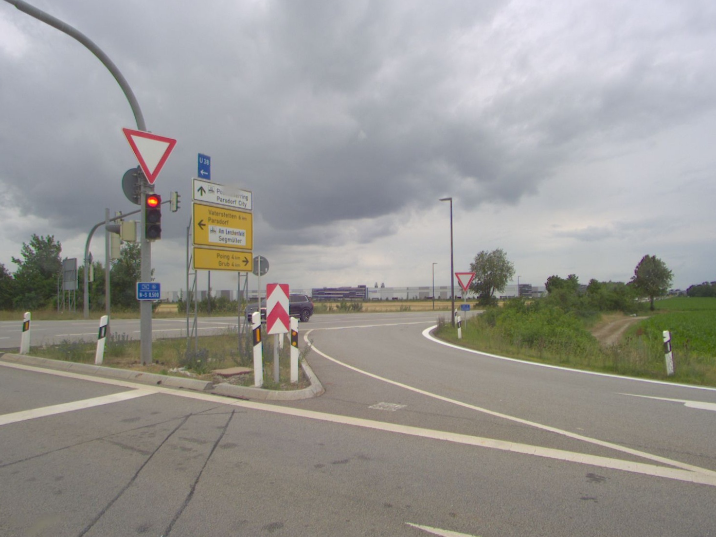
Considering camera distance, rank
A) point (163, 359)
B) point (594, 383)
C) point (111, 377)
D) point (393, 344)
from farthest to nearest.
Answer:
point (393, 344)
point (163, 359)
point (594, 383)
point (111, 377)

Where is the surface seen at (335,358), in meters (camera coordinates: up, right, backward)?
(-2.12, -0.55, -11.59)

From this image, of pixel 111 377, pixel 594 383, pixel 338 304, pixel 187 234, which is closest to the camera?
pixel 111 377

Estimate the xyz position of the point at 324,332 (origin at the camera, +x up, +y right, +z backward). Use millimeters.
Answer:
(-2794, -1511, -21313)

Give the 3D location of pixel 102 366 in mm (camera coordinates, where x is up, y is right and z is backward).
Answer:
(-1809, -4913, -9017)

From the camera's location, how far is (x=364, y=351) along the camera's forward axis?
13.9m

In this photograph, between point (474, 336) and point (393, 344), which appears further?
point (474, 336)

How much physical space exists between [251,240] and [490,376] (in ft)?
25.4

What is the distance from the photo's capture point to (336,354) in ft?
40.9

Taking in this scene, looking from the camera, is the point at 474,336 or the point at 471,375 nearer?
the point at 471,375

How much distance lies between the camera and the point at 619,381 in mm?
9678

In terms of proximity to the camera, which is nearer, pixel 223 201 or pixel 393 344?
pixel 223 201

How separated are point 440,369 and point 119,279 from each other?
116ft

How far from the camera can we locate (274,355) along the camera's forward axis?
10.0m

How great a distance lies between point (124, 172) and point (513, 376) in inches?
351

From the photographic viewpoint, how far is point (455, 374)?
31.1ft

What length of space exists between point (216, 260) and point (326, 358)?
4.03 metres

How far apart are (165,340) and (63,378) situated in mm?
7141

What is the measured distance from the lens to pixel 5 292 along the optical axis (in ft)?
125

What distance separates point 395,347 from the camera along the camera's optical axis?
16.1 metres

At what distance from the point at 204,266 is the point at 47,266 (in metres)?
34.9

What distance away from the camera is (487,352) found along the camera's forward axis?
51.9ft

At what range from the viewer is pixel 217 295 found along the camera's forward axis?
4478 centimetres
